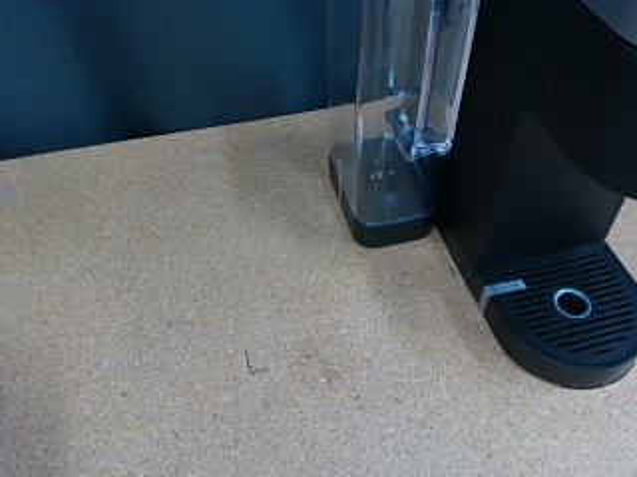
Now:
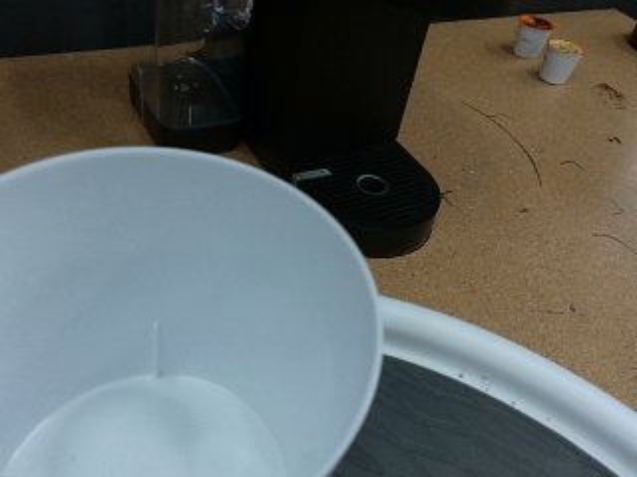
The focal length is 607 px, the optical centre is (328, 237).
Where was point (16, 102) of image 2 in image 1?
[231, 179]
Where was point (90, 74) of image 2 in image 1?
[294, 143]
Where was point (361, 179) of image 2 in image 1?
[560, 295]
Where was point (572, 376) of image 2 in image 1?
out of view
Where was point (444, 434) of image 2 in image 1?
out of view
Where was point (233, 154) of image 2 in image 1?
[424, 242]
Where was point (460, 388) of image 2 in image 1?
out of view
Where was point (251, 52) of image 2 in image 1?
[450, 155]
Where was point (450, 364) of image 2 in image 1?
out of view
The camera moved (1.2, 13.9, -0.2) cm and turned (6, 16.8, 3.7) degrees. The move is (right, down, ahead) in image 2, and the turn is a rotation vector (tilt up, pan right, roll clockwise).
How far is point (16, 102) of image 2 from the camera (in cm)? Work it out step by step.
Match in image 1: (231, 179)
Lens distortion: small
With the camera's turn undone = (231, 179) rotated by (-6, -16.8, -3.7) degrees = (32, 254)
Parallax in y = 254 - 102 = 152 px
Pixels from centre = 254 - 237 = 17 px
Depth = (focal length * move down - pixels from centre * move ahead) / parallax = (607 * 13.9 - 17 * (-0.2)) / 152 = (8437.3 - (-3.4)) / 152 = 8440.7 / 152 = 55.5 cm
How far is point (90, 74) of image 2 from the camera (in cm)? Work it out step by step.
Match in image 1: (294, 143)
Lens distortion: small
With the camera's turn undone = (294, 143) rotated by (-6, -16.8, -3.7) degrees = (104, 212)
Parallax in y = 212 - 74 = 138 px
Pixels from centre = 212 - 237 = -25 px
Depth = (focal length * move down - pixels from centre * move ahead) / parallax = (607 * 13.9 - (-25) * (-0.2)) / 138 = (8437.3 - 5) / 138 = 8432.3 / 138 = 61.1 cm
